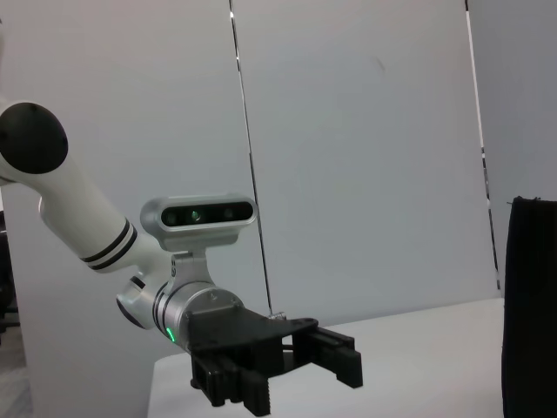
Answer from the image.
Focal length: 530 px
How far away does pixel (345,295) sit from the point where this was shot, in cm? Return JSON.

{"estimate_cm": 91.7}

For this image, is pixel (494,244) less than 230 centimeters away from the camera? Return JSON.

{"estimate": true}

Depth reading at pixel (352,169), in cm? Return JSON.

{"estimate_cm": 90.3}

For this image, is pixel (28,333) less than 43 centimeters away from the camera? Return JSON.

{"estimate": false}

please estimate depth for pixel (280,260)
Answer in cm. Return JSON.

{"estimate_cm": 90.0}

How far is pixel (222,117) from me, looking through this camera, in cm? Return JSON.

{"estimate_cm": 87.3}

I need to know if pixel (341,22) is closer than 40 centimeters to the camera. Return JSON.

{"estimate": false}

